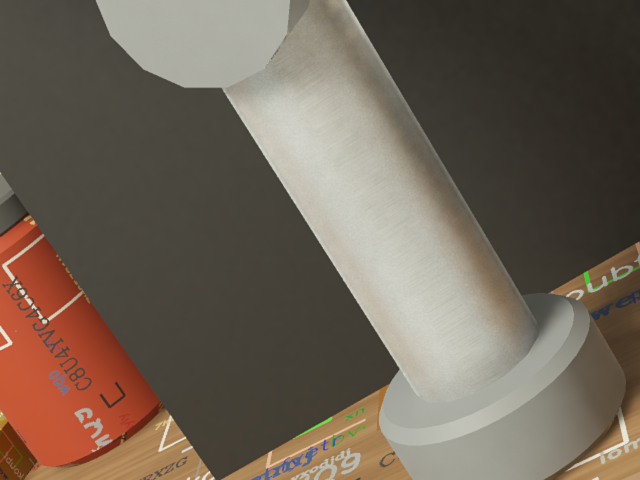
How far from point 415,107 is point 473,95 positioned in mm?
24

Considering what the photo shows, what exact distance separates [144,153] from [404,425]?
16.4 cm

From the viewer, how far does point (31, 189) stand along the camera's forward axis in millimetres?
603

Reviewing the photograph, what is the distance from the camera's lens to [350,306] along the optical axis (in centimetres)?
62.6

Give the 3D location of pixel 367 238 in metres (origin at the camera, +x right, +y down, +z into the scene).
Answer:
(0.015, 0.000, 0.489)

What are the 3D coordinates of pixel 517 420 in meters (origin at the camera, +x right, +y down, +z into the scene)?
(0.064, 0.059, 0.491)

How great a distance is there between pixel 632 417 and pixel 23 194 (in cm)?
25.5

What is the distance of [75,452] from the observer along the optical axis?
74.5cm

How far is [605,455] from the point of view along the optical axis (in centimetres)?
49.8

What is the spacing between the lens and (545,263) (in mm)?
625

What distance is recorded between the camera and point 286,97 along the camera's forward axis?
0.472 meters

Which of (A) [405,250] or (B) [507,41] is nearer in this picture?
(A) [405,250]

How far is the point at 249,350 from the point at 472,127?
0.428ft

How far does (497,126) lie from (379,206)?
0.137m

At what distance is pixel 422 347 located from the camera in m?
0.503

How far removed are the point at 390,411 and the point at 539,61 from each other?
0.160m

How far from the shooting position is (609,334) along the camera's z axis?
569mm

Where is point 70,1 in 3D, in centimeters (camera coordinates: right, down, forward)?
(-9.6, -9.2, 58.1)

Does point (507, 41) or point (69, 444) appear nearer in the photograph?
point (507, 41)

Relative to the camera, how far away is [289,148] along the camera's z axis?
0.481 metres

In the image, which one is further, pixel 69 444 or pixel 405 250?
pixel 69 444

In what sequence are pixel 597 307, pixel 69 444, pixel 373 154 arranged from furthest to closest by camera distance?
pixel 69 444 > pixel 597 307 > pixel 373 154

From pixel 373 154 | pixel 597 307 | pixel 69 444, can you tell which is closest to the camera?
pixel 373 154
